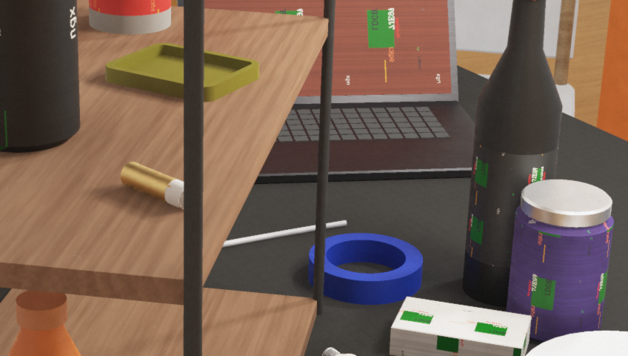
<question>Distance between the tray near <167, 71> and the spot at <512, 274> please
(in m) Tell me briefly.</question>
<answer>Close to 0.40 m.</answer>
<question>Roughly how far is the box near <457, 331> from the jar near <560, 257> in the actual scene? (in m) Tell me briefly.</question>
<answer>~0.11 m</answer>
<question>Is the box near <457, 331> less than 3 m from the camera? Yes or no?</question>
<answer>Yes</answer>
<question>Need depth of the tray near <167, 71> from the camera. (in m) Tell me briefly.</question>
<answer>1.02 m from the camera.</answer>
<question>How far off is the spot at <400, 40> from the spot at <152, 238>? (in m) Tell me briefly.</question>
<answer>About 1.10 m.</answer>
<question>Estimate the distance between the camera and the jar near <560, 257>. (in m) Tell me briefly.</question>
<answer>Close to 1.20 m.</answer>
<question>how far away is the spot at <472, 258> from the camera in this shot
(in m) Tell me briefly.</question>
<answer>Looks like 1.31 m.</answer>
